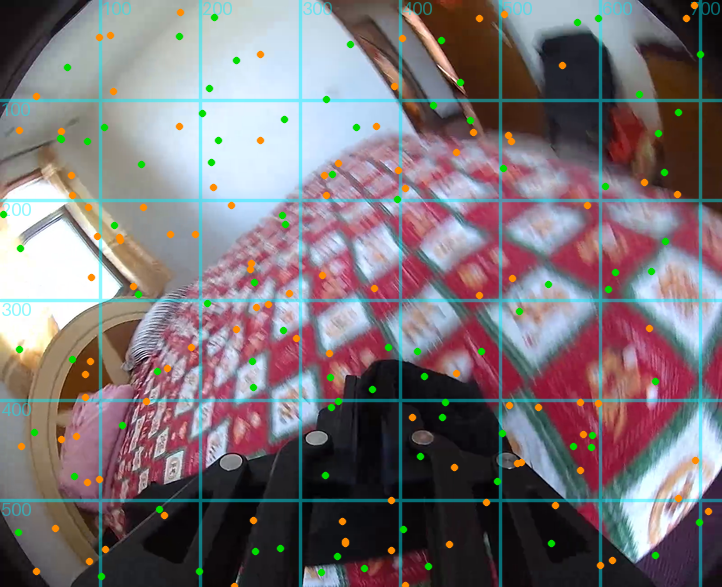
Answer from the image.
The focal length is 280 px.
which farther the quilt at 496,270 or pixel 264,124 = Pixel 264,124.
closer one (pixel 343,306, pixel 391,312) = Pixel 391,312.
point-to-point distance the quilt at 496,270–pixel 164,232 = 2734 millimeters.
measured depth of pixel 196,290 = 1324 millimeters.
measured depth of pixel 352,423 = 88 millimeters.
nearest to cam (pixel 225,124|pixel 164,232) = Pixel 225,124.
